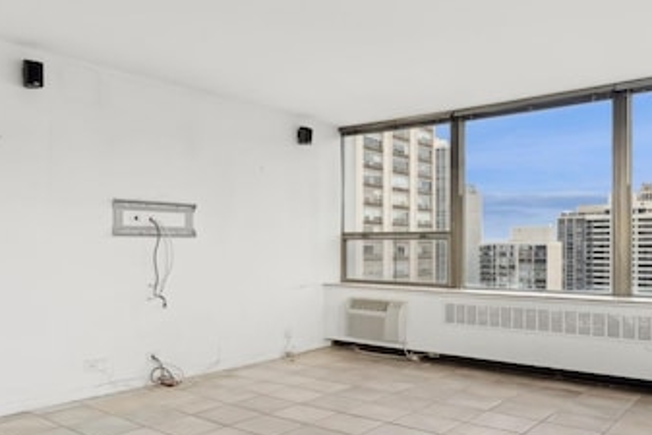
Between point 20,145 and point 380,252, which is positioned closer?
point 20,145

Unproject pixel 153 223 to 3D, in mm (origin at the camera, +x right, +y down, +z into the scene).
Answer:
(-1472, 54, 5040)

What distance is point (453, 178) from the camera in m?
6.48

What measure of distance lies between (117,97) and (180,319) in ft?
6.47

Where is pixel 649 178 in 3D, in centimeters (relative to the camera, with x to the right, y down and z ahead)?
(270, -31, 544)

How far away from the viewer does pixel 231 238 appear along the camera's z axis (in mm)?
5830

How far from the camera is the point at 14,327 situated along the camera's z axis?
4040mm

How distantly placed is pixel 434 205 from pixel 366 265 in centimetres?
109

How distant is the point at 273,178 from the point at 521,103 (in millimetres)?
2506

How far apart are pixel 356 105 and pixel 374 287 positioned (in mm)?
1970

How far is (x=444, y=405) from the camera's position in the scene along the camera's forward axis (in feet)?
15.1

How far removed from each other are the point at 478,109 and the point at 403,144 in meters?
1.01

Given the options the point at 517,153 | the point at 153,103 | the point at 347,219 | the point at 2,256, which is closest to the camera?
the point at 2,256

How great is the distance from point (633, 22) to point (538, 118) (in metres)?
1.98

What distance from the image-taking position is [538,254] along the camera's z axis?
19.6 feet

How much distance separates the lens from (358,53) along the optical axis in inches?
182

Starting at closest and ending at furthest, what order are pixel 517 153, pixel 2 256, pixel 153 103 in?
pixel 2 256
pixel 153 103
pixel 517 153

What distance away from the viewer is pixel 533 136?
611 cm

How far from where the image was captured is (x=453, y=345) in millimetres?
6129

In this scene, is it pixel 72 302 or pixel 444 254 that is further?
pixel 444 254

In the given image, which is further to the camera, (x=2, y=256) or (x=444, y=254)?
(x=444, y=254)

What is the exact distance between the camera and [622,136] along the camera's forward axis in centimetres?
555

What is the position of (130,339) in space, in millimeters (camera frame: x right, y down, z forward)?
(-1619, 1010, 4821)
